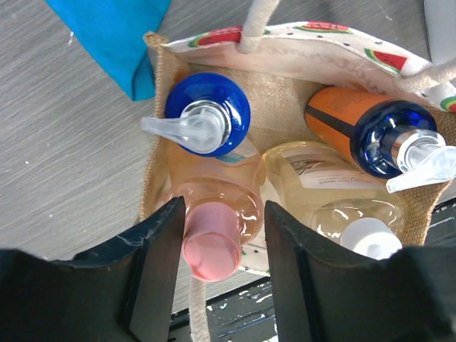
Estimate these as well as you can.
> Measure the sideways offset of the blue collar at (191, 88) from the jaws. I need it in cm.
Left 2.1 cm.
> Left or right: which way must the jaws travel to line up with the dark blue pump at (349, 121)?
Right.
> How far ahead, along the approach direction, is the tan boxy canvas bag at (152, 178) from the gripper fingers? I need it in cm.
3.0 cm.
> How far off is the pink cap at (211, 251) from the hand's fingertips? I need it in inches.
1.0 in.
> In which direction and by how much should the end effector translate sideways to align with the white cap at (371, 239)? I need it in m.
Right 0.086 m.
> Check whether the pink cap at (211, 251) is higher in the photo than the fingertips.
No.
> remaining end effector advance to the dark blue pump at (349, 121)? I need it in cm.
7.6 cm.
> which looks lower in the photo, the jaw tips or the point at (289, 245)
The point at (289, 245).
